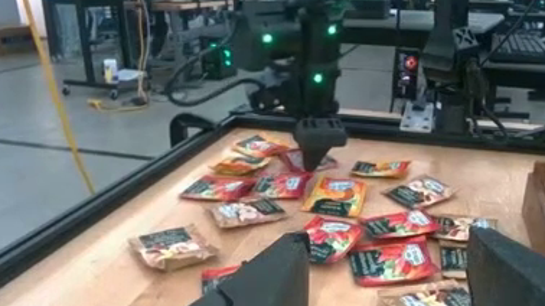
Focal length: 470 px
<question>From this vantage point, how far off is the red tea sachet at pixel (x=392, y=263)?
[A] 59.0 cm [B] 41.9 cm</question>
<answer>[B]</answer>
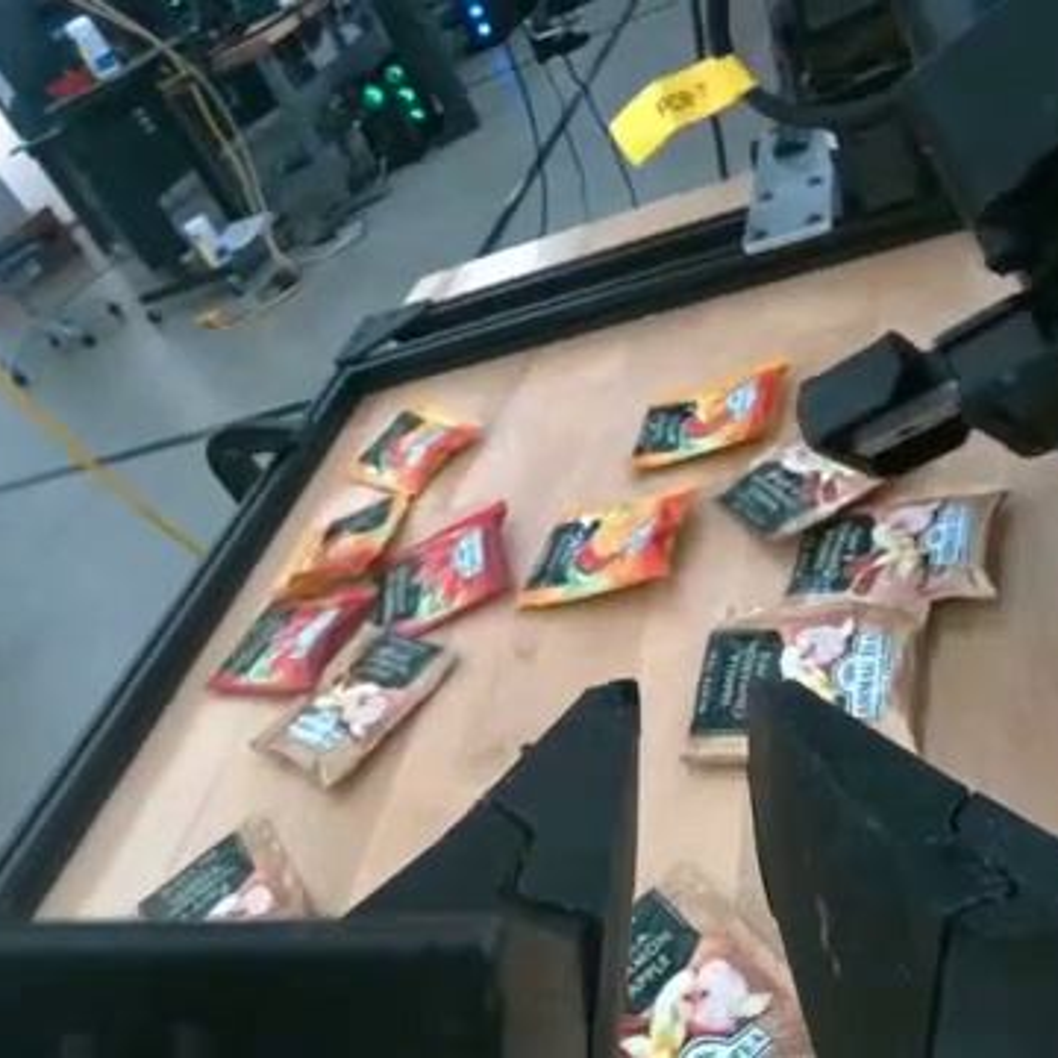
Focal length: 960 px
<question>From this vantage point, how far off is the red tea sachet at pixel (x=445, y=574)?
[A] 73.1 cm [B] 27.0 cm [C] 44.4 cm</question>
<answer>[C]</answer>
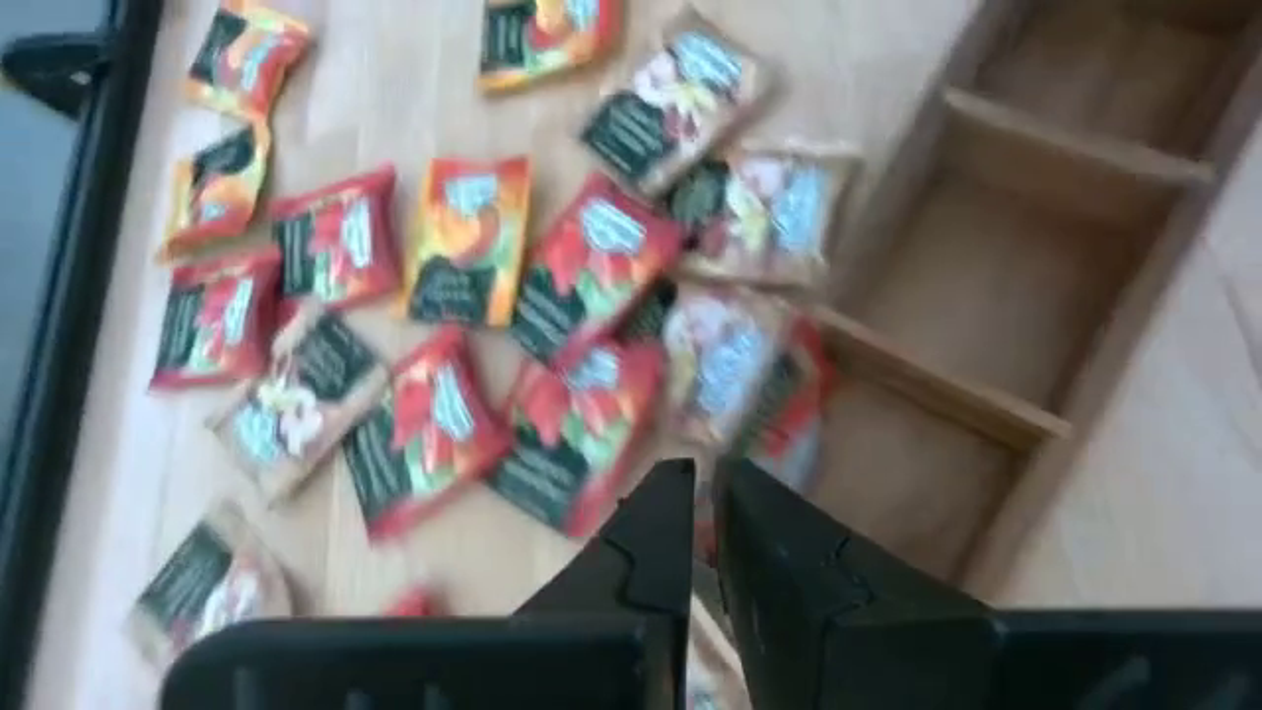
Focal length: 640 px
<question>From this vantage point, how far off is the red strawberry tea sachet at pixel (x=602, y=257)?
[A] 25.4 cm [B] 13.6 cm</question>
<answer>[A]</answer>
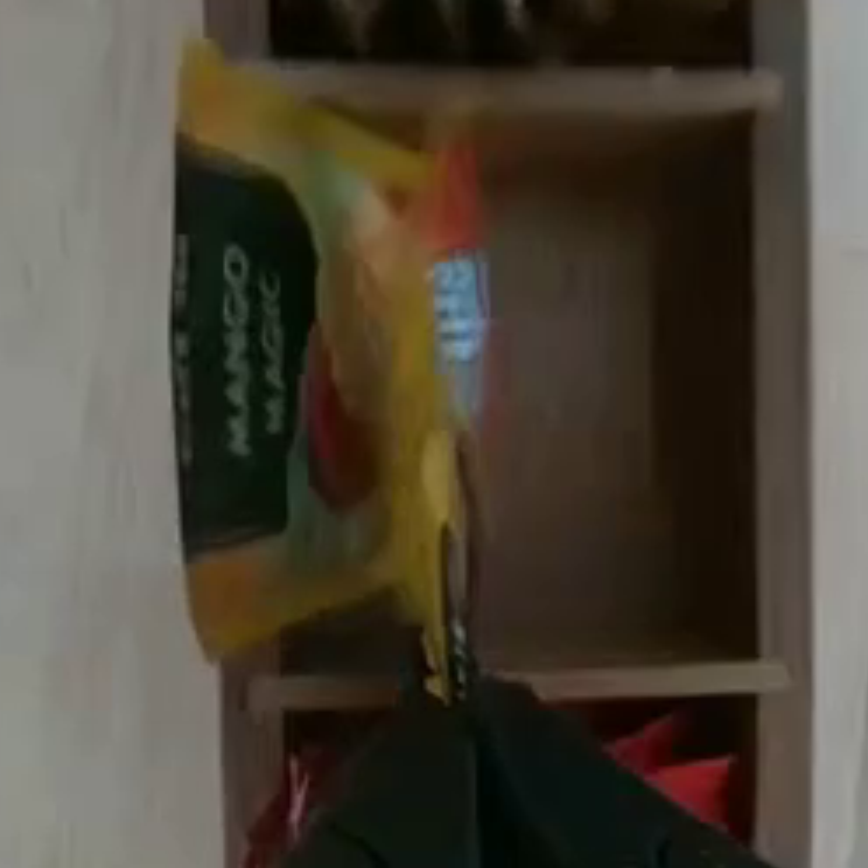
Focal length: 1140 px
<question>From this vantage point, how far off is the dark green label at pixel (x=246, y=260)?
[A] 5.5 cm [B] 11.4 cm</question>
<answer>[B]</answer>
